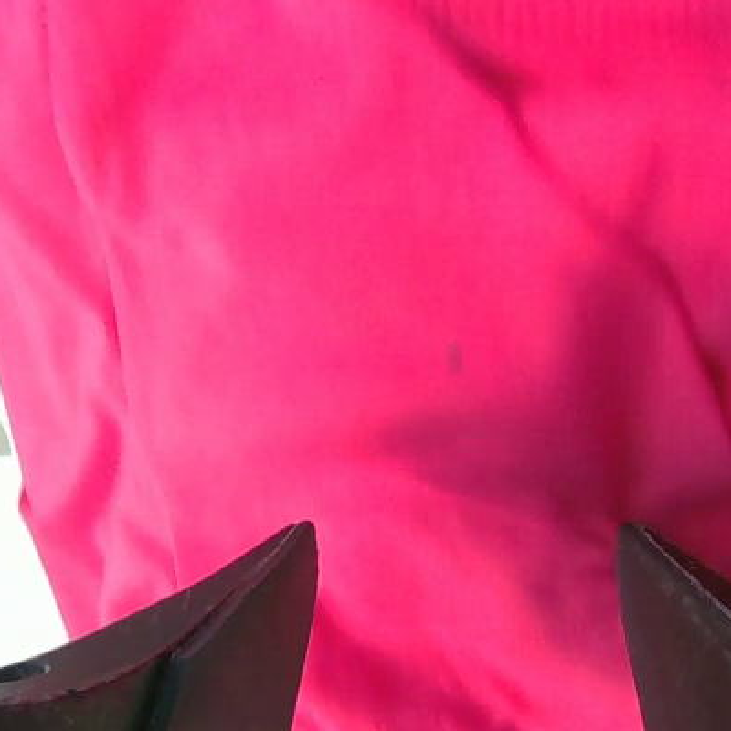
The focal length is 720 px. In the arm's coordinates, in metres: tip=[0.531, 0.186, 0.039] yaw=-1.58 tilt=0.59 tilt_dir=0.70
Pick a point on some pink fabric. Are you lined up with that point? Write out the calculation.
Pink fabric: at (470, 284)
Spot straight below the gripper: (476, 522)
Error right in the image ≈ -0.002 m
Error up in the image ≈ 0.050 m
Image right, in the arm's axes = (cos(yaw), sin(yaw)) = (cos(-1.58), sin(-1.58)) = (-0.009, -1.000)
Image up, in the arm's axes = (-sin(yaw), cos(yaw)) = (1.000, -0.009)
Move = error right * image right + error up * image up = -0.002 * (-0.009, -1.000) + 0.050 * (1.000, -0.009) = (0.050, 0.002) m
Target = tip + move = (0.531, 0.186) + (0.050, 0.002) = (0.581, 0.188) m
Length of the move = sqrt(0.050^2 + 0.002^2) = 0.050 m
Lined up (within 0.02 m)? 0.050 >= 0.02, so no
